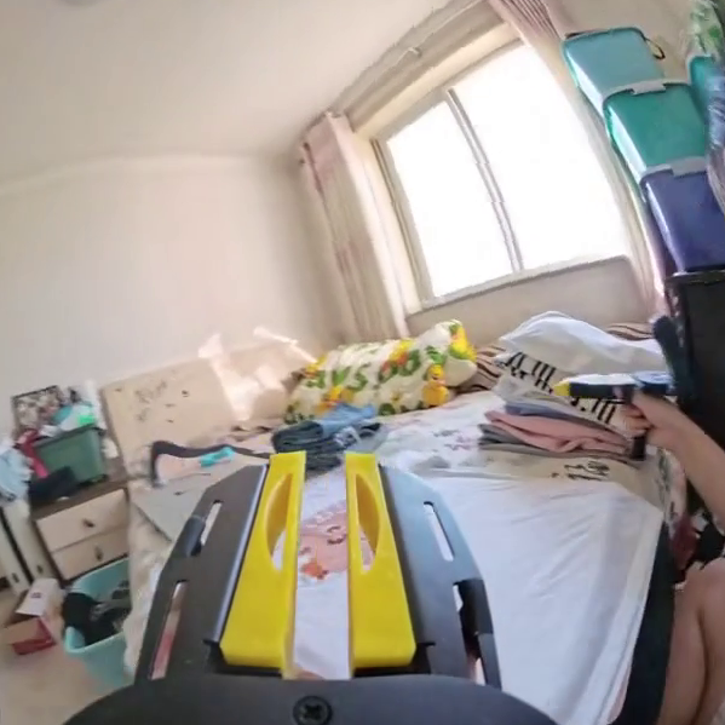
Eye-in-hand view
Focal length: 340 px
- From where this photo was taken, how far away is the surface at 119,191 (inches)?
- 99.7 inches
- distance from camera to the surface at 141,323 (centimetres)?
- 249.3 centimetres
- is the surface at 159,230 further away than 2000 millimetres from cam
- yep
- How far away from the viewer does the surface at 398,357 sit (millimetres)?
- 2090 millimetres
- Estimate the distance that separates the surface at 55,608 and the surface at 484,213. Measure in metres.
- 3.889 metres
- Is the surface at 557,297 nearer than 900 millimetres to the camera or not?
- nope
